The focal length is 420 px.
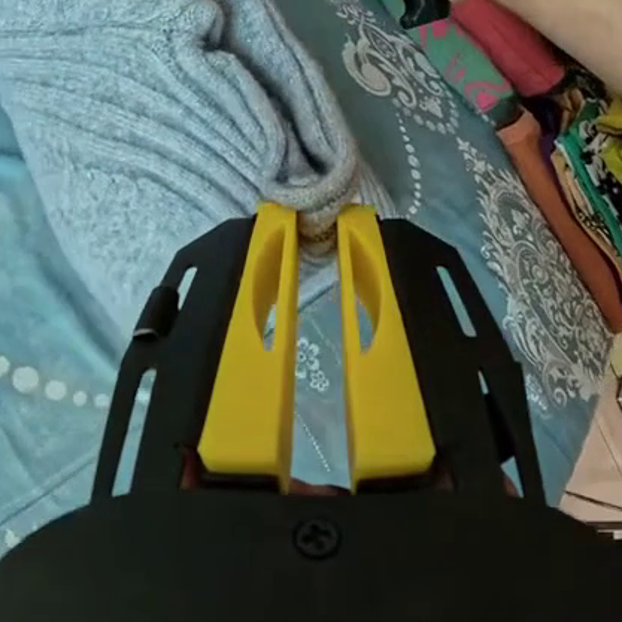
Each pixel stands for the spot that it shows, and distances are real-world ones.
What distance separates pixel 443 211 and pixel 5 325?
63.6cm

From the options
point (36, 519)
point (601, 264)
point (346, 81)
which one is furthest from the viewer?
point (601, 264)

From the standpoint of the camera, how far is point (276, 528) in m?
0.06

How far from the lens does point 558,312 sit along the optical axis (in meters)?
0.77

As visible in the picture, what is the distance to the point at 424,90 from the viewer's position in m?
0.74

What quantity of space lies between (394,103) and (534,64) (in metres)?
0.32

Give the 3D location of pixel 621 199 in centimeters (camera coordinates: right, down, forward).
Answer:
(65.1, -20.1, 70.7)

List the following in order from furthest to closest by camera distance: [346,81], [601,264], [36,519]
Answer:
[601,264] > [346,81] > [36,519]

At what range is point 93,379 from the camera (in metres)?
0.35

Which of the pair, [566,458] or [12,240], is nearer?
[12,240]

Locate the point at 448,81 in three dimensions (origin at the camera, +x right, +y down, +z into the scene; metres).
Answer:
(0.304, -0.487, 0.782)

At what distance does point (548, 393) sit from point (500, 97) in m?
0.61

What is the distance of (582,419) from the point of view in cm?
71.5

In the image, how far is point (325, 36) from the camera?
634 millimetres

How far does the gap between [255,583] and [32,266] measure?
0.39m

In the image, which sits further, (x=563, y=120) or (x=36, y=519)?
(x=563, y=120)

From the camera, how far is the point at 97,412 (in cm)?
35.2

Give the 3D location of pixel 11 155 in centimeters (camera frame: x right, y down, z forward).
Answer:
(-30.5, -14.0, 33.6)

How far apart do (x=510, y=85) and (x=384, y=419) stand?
93.9cm

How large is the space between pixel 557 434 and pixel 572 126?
66.7 centimetres

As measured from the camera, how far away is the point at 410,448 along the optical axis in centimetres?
7.0

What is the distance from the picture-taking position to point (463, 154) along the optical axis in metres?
0.74

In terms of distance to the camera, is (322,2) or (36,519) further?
(322,2)
